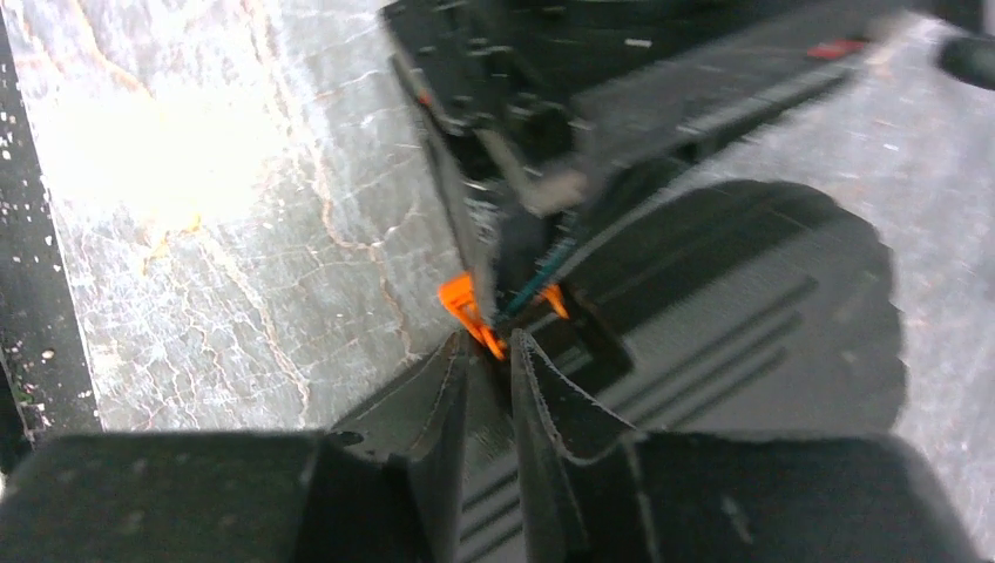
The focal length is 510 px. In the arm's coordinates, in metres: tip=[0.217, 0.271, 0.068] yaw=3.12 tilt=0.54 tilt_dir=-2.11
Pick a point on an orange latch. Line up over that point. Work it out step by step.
Orange latch: at (458, 298)
Going straight down, the gripper lands at: (481, 324)
Error right in the picture ~ 0.000 m
Error up in the picture ~ -0.007 m, after correcting for the viewing angle (in raw pixels, the point is above the landing spot)
Picture right, in the arm's axes = (cos(yaw), sin(yaw)) = (cos(3.12), sin(3.12)) = (-1.000, 0.022)
Picture up, in the arm's axes = (-sin(yaw), cos(yaw)) = (-0.022, -1.000)
Move = error right * picture right + error up * picture up = 0.000 * (-1.000, 0.022) + (-0.007) * (-0.022, -1.000) = (0.000, 0.007) m
Goal = tip + move = (0.217, 0.271) + (0.000, 0.007) = (0.217, 0.278) m
Length of the move = sqrt(0.000**2 + 0.007**2) = 0.007 m
Lined up before the move (within 0.02 m)? 0.007 < 0.02, so yes
